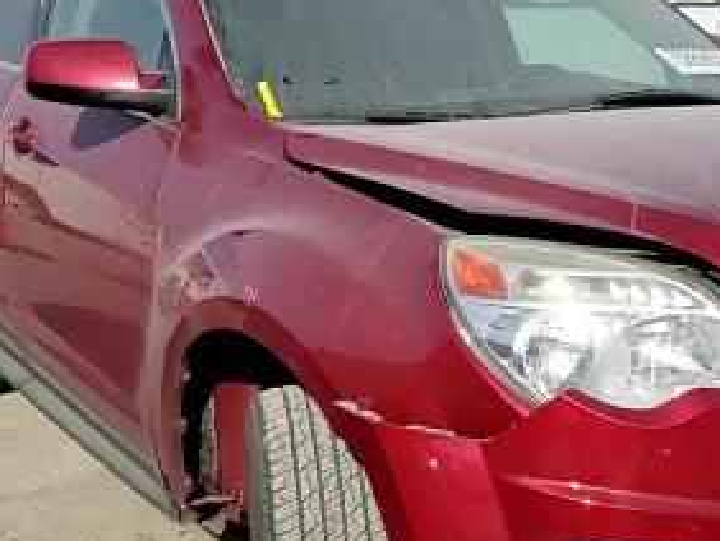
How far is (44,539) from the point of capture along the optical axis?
12.9ft

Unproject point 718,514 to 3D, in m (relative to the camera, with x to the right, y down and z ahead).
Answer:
(0.54, 0.36, 1.89)

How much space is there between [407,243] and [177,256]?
0.75m

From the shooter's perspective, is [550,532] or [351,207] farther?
[351,207]

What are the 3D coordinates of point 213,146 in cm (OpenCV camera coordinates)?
(-30, -26, 281)

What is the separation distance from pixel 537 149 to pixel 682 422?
73 cm

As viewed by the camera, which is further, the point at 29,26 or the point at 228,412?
the point at 29,26

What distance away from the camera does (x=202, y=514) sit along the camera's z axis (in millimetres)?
3048

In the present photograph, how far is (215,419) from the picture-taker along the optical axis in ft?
9.77

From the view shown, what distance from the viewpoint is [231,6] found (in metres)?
3.13

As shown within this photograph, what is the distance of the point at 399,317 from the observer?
2112 millimetres

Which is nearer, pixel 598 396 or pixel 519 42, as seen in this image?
pixel 598 396

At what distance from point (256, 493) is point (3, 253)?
1864 millimetres

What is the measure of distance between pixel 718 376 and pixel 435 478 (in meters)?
0.47

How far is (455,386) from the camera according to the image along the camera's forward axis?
201 centimetres

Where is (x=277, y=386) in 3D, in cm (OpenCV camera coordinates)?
(-16, 23, 256)

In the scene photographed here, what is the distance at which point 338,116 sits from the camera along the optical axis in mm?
2866

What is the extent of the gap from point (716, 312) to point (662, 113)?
1.05m

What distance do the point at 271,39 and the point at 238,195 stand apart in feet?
1.90

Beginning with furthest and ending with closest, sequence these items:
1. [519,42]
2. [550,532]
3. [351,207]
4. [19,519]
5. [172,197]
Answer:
[19,519]
[519,42]
[172,197]
[351,207]
[550,532]

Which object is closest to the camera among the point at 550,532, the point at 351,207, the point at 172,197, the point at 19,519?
the point at 550,532

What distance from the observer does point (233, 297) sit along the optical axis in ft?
8.18

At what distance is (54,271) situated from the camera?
3.57 m
